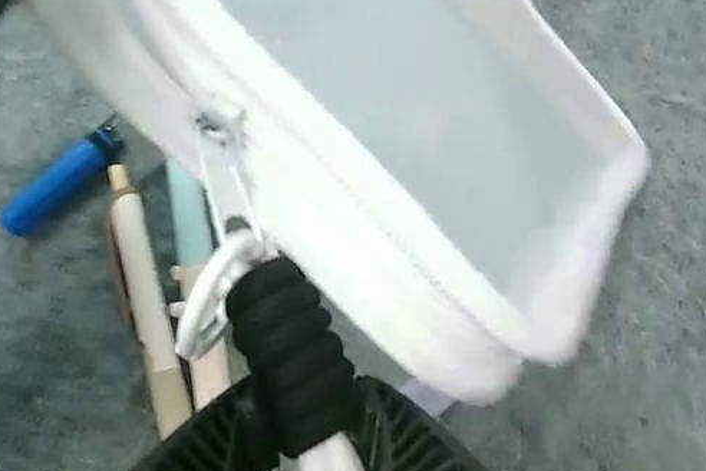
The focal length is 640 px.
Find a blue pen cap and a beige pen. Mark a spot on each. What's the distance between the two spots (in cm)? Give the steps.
Blue pen cap: at (58, 185), depth ~ 22.9 cm
Beige pen: at (151, 328), depth ~ 21.6 cm
Difference in the image plane ~ 6.2 cm
Depth difference = 22.9 - 21.6 = 1.3 cm
Total distance = sqrt(difference in the image plane**2 + depth difference**2) = sqrt(6.2**2 + 1.3**2) = 6.3 cm
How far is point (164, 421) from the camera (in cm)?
21.1
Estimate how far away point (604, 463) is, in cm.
23.8
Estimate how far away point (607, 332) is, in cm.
25.2
